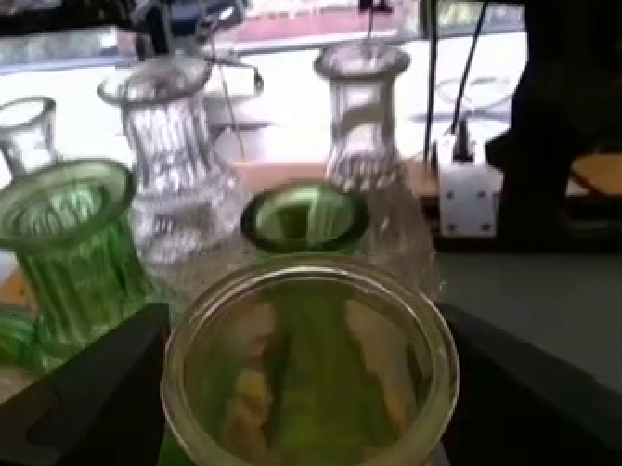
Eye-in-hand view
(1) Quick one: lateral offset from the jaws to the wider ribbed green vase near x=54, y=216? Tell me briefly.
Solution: Estimate: 66 millimeters to the left.
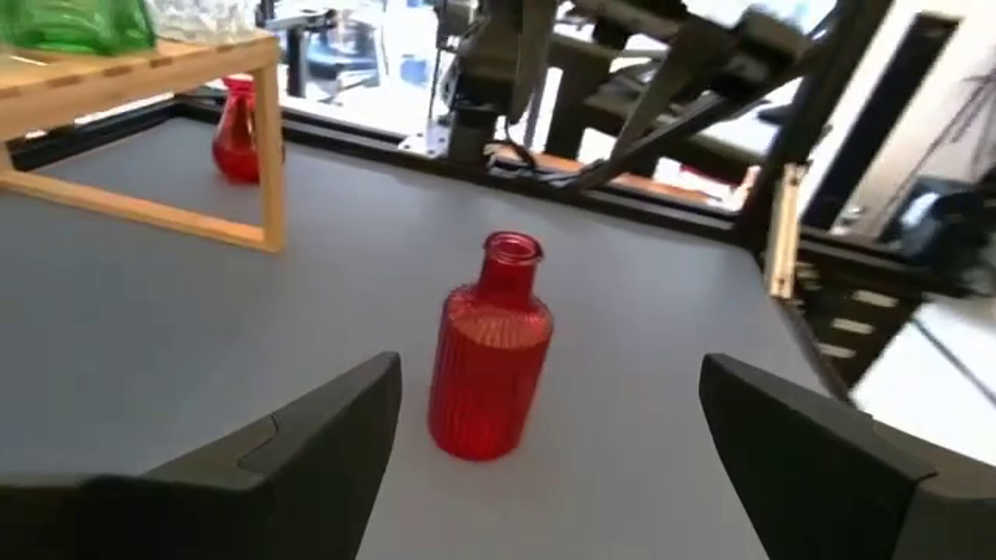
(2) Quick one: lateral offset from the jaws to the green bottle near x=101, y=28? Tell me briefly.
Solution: Estimate: 193 millimeters to the left.
